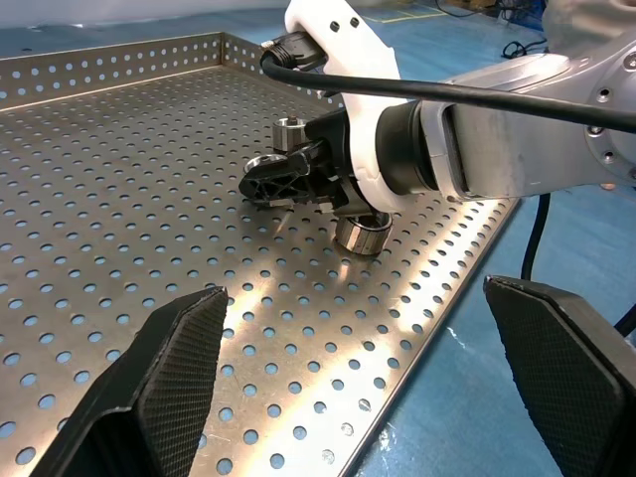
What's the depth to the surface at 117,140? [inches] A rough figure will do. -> 13 in.
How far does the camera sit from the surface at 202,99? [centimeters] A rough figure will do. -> 41 cm.
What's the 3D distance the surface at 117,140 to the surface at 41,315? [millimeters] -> 180 mm.
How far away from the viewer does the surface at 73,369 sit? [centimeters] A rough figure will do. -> 18 cm.
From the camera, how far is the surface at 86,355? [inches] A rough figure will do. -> 7 in.
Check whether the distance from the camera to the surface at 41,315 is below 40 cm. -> Yes.
